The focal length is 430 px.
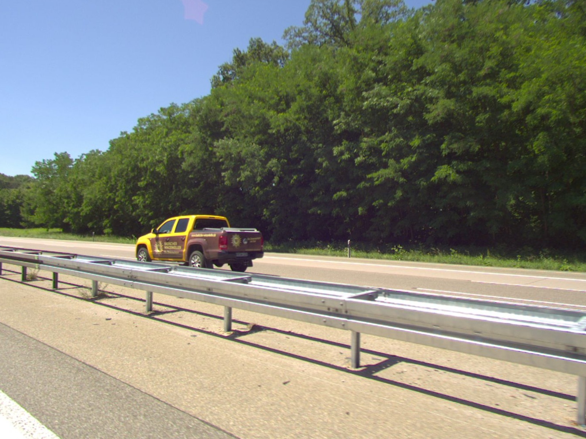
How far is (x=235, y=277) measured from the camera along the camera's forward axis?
12.5 metres

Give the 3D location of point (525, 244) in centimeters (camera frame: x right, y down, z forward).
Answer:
(1444, 152, 2718)

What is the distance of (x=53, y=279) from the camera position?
11344 millimetres

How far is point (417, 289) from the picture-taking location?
10794 millimetres

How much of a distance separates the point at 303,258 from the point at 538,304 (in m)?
5.08

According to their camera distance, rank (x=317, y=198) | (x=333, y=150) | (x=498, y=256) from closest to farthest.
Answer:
(x=498, y=256) → (x=333, y=150) → (x=317, y=198)

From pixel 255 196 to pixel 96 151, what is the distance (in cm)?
3799

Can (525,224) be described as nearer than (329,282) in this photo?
No

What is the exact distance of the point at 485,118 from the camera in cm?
2356

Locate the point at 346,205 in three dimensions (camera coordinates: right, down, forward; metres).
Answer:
(3.91, -0.99, 31.81)

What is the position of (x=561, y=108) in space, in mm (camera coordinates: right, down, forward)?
(12726, -5097, 20652)

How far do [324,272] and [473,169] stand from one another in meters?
17.9

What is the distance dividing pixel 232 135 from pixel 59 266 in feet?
89.3

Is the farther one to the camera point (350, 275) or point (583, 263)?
point (583, 263)

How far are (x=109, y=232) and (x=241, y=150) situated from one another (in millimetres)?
32079

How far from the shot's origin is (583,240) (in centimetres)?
2500

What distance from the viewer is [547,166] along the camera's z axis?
2291 cm

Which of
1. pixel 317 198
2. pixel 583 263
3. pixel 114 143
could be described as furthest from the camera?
pixel 114 143

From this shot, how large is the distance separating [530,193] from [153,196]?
36.2 meters

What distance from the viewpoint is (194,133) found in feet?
122

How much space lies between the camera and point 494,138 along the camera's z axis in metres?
25.2

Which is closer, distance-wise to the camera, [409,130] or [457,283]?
[457,283]

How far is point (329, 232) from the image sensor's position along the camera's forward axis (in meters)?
11.5
